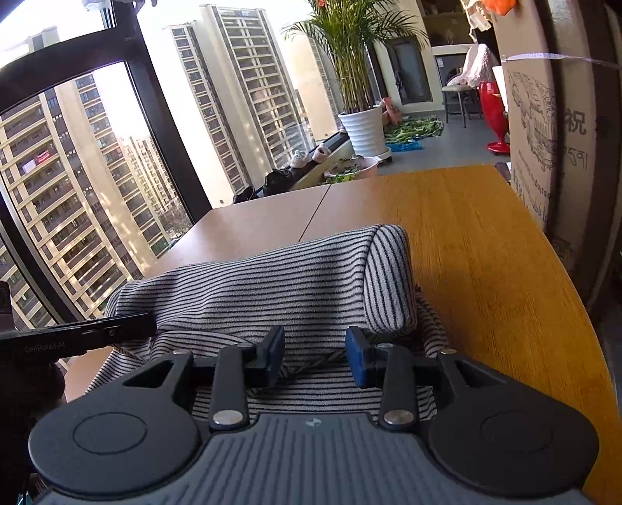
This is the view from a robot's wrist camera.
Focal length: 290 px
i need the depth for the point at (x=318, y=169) That's 5.7 feet.
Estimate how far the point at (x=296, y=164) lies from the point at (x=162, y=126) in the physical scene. I get 2.9 feet.
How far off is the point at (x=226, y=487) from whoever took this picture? Approximately 0.1 feet.
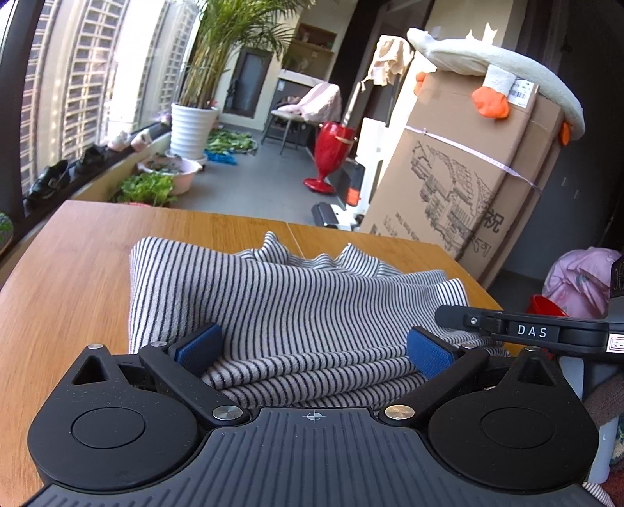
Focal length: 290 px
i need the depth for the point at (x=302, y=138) That's 10.5 feet.
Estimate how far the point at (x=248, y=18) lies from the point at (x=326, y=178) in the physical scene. I get 4.4 feet.
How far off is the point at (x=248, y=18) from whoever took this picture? Approximately 4.3 feet.
